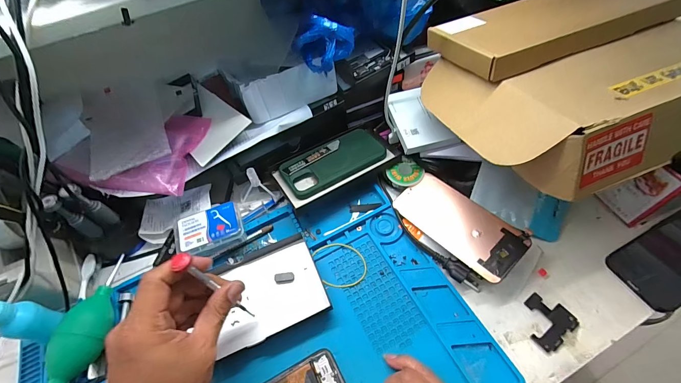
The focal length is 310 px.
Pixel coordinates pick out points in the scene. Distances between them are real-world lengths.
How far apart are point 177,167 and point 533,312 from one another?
18.11 inches

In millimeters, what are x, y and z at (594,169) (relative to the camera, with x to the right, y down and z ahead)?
(232, -20, 286)

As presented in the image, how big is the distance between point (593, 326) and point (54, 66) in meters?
0.733

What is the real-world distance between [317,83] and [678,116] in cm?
42.3

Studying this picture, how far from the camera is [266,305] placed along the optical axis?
0.366m

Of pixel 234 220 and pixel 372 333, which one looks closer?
pixel 372 333

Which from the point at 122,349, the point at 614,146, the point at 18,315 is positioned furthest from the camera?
the point at 18,315

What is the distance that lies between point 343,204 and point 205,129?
217 mm

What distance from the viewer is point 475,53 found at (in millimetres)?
333

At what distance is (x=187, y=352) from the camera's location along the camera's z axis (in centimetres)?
25.1

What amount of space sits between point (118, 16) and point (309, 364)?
37.5cm

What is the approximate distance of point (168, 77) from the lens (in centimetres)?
49.0

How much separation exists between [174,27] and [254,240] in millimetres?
348

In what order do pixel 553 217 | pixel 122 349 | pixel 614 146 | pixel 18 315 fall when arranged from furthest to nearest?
pixel 553 217, pixel 18 315, pixel 614 146, pixel 122 349

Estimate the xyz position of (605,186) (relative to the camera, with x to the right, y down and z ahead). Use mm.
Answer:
(255, -5, 301)

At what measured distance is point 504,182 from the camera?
407 mm

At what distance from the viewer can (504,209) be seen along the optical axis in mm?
404

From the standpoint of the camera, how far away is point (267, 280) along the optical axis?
0.387m

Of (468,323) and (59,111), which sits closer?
(468,323)

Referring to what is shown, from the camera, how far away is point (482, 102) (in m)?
0.341

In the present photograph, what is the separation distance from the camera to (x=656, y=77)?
30.7cm

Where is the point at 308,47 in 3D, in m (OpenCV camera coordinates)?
(-0.040, -0.183, 0.399)

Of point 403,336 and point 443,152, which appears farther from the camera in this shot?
point 443,152
